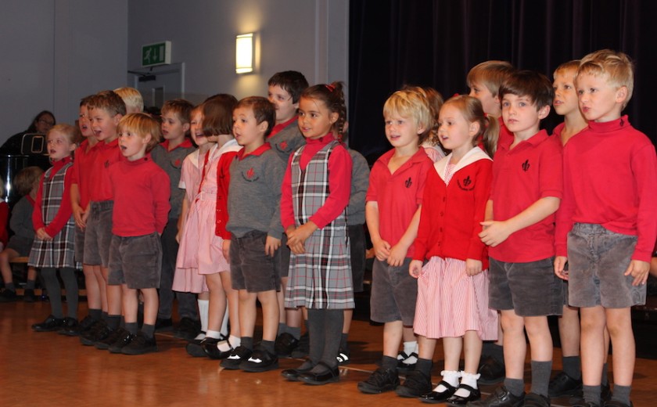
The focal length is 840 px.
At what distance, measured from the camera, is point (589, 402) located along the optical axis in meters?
2.88

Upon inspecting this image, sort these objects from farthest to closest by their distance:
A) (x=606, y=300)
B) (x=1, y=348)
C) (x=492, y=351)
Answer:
(x=1, y=348), (x=492, y=351), (x=606, y=300)

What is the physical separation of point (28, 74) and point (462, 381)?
311 inches

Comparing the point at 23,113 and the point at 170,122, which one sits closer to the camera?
the point at 170,122

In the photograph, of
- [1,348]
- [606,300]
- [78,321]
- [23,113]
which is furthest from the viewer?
[23,113]

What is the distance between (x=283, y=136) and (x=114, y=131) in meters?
1.10

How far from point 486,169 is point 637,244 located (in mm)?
645

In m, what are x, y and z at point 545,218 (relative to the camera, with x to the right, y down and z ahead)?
(0.78, 0.05, 3.00)

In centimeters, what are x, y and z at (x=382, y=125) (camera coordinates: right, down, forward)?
(44, -64, 689)

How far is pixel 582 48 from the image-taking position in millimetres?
5395

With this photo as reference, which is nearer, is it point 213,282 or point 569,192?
point 569,192

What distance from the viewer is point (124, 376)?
3.68 metres

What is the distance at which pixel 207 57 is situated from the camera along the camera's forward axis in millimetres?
8727

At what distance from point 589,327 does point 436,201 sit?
734 millimetres

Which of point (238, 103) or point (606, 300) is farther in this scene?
point (238, 103)

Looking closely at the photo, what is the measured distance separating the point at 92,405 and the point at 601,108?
214 centimetres

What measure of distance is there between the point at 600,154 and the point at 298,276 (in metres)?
1.38

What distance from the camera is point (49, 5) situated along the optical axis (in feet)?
32.0

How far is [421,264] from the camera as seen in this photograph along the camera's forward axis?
3264 mm

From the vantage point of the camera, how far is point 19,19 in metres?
9.59

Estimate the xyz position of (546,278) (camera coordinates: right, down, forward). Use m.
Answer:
(0.77, 0.27, 2.98)

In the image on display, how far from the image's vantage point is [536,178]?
9.83ft

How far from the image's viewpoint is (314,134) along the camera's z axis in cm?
369
